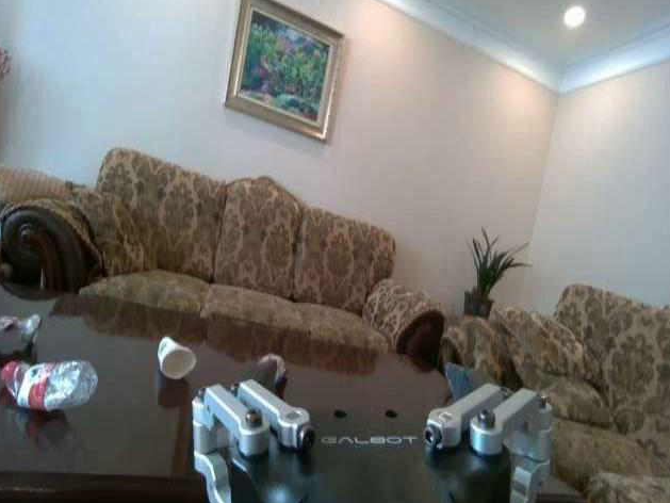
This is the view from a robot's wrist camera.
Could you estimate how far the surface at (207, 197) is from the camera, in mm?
2311 mm

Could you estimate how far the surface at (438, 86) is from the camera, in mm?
3013 mm

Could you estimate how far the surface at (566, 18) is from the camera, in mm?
2714 mm

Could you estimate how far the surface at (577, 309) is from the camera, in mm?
1990 mm

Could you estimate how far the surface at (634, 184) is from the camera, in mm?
2569 mm

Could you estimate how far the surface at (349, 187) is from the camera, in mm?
2863 mm

